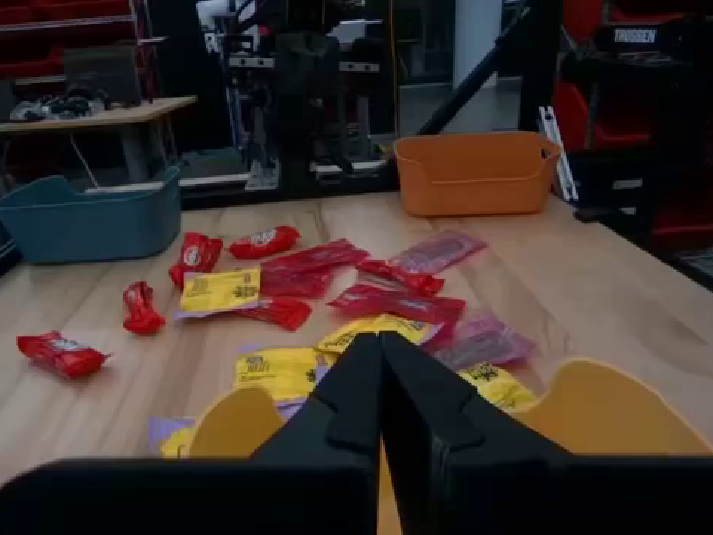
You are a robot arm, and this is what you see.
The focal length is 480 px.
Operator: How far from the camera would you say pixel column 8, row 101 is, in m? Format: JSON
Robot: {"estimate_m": 2.33}
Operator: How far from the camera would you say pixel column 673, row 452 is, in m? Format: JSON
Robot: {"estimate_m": 0.20}
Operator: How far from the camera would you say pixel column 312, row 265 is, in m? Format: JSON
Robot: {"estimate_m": 0.51}
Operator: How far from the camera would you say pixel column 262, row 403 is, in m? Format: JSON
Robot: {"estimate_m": 0.23}
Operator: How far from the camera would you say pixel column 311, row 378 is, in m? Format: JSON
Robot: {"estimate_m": 0.35}
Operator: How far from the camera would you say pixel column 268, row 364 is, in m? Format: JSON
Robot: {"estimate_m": 0.36}
